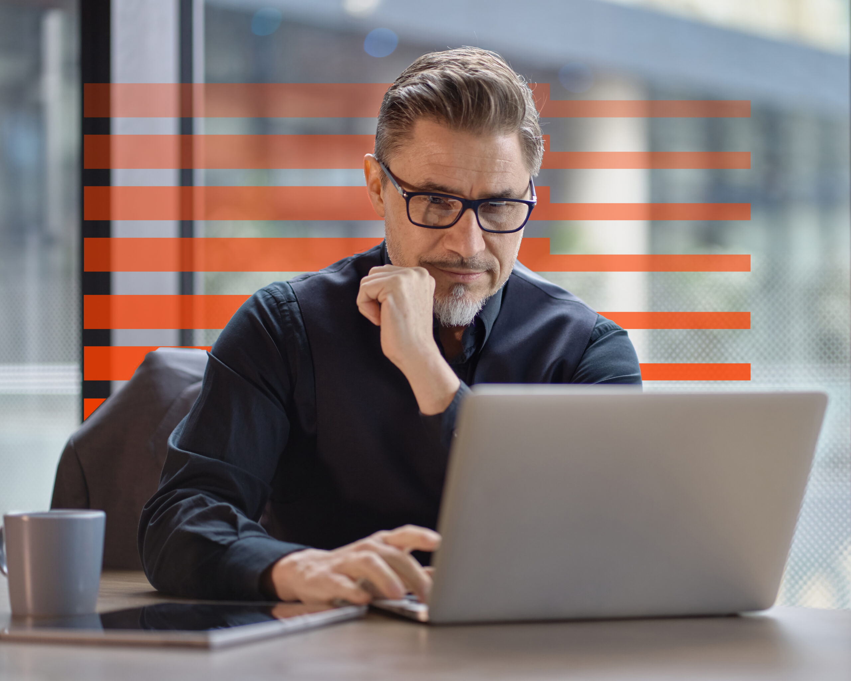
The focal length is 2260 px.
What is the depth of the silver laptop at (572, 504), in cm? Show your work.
Endpoints: (377, 603), (825, 396)
Physical span ≈ 42.6 cm
Apparent span = √((825 − 377)² + (603 − 396)²) = 494 px
Depth = focal length × physical span ÷ apparent span = 2260 × 42.6 ÷ 494 = 194.9 cm
